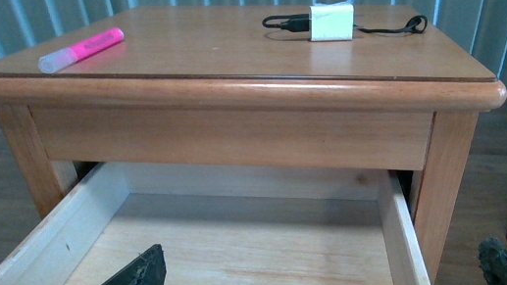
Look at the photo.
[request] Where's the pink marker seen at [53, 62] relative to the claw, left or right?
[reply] left
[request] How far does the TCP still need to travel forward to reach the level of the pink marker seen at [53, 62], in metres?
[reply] 0.289 metres
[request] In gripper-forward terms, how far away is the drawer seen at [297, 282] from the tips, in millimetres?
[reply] 210 millimetres
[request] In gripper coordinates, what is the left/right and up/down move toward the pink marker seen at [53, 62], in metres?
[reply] 0.228 metres left / 0.027 metres down
